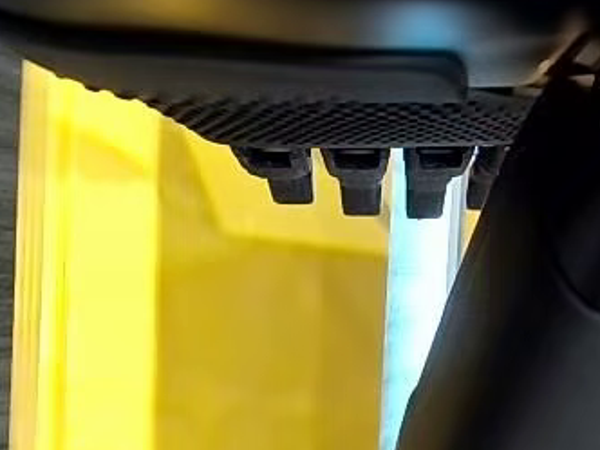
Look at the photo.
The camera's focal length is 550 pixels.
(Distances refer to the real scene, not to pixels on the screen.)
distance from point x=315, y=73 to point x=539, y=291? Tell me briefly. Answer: Going straight from point x=315, y=73 to point x=539, y=291 covers 3.8 cm.
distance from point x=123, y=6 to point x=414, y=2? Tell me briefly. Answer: Going straight from point x=123, y=6 to point x=414, y=2 covers 3.0 cm.
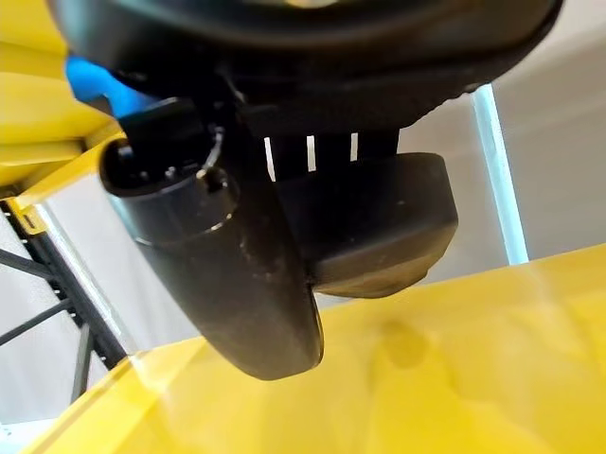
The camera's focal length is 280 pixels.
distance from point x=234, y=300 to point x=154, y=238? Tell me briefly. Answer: Going straight from point x=234, y=300 to point x=154, y=238 covers 2.1 cm.
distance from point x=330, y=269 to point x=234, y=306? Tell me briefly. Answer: Going straight from point x=330, y=269 to point x=234, y=306 covers 3.4 cm.
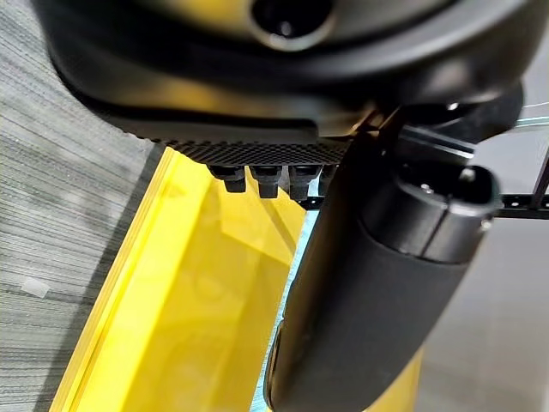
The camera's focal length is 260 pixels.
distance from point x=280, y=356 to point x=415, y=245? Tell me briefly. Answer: Going straight from point x=280, y=356 to point x=415, y=245 covers 7.9 cm.
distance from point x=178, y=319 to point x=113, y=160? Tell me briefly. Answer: Going straight from point x=178, y=319 to point x=113, y=160 covers 36.0 cm.
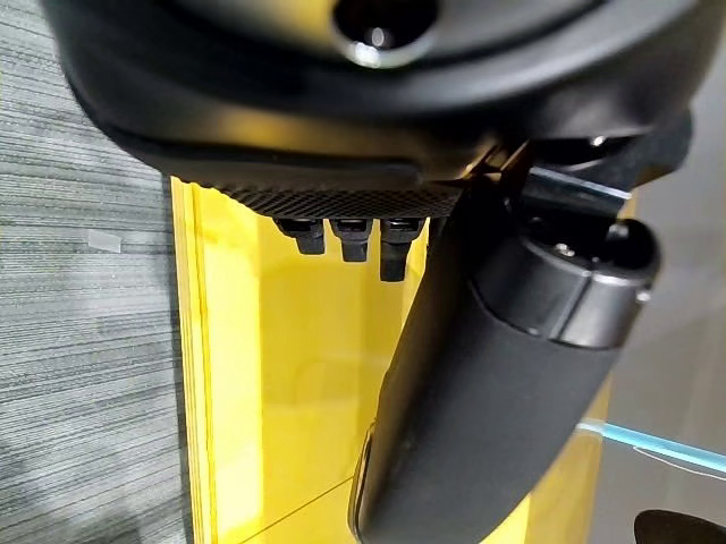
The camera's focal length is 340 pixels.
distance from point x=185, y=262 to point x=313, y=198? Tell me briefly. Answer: Going straight from point x=185, y=262 to point x=313, y=198 covers 42.0 cm.
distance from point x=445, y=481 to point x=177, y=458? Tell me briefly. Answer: Going straight from point x=445, y=481 to point x=177, y=458 covers 69.4 cm.
